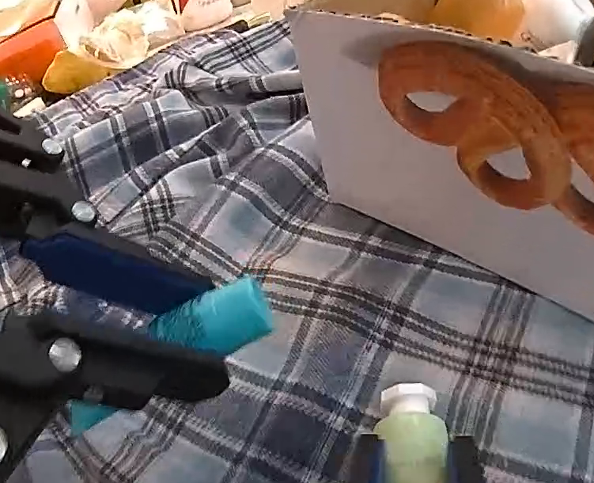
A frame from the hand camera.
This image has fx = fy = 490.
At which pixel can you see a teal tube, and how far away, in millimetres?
(214, 315), 128 millimeters
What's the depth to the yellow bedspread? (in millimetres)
not in the image
